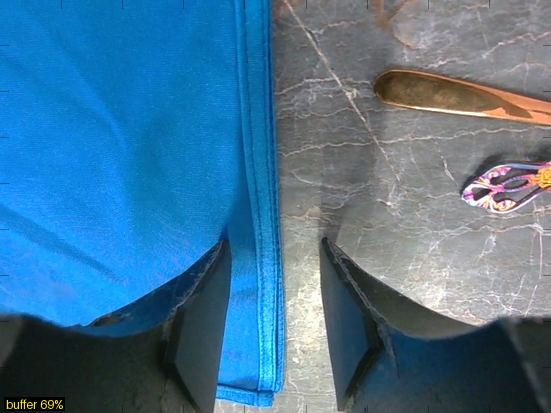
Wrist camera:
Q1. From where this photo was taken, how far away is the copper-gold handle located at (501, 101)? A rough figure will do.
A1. I'd say 11 cm.

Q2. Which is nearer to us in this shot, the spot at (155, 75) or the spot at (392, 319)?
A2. The spot at (392, 319) sits closer.

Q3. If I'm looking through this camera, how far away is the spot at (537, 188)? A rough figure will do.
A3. That's 13 cm.

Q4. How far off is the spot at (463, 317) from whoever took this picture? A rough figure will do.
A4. Approximately 17 cm.

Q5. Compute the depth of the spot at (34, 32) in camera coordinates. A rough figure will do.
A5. The spot at (34, 32) sits about 11 cm away.

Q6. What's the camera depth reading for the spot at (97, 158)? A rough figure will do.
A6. Its depth is about 13 cm.

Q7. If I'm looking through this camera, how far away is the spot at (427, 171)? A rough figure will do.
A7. Maybe 13 cm.

